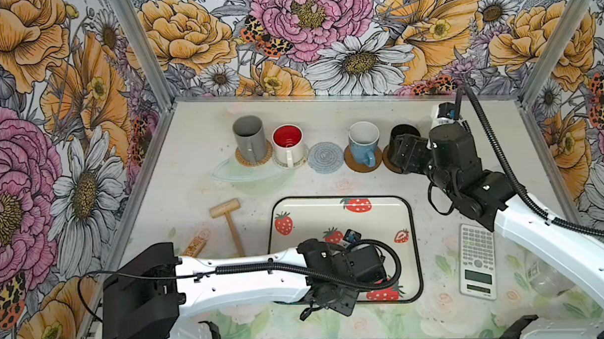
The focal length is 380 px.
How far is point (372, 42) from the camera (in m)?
1.125
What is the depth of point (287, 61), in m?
1.178
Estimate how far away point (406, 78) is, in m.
1.238
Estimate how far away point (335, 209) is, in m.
0.986
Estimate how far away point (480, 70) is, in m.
1.214
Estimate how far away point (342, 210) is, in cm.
98.3
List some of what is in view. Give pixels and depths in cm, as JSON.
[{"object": "scratched brown wooden coaster", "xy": [385, 153], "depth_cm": 108.9}, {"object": "white calculator", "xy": [478, 271], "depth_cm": 86.5}]
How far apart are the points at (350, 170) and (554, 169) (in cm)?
61.8
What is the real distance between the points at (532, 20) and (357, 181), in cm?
67.6
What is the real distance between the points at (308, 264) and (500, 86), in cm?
100.5
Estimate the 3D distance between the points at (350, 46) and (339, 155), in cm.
33.1
